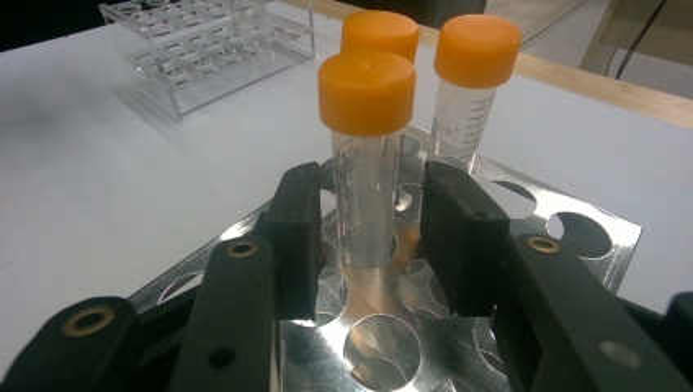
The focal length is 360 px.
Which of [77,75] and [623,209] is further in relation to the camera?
[77,75]

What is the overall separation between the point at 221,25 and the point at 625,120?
335mm

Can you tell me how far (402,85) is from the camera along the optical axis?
70 mm

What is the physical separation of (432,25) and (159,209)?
1.556 metres

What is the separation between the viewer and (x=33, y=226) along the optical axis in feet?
0.702

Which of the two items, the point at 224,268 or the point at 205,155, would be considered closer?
the point at 224,268

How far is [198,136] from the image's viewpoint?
0.904ft

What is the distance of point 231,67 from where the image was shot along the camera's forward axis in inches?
13.63

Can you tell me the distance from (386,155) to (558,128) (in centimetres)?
25.7

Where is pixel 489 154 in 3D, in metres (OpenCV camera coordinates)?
(0.103, -0.030, 0.255)

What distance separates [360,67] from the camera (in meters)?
0.073

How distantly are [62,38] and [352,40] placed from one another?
49.3 centimetres

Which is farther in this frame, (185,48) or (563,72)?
(563,72)

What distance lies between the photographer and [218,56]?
0.312 m

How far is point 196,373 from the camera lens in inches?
1.81

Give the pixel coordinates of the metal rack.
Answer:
(564, 221)

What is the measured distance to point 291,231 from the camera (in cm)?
7.5

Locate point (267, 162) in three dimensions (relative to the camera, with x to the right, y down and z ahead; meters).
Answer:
(-0.056, -0.024, 0.253)
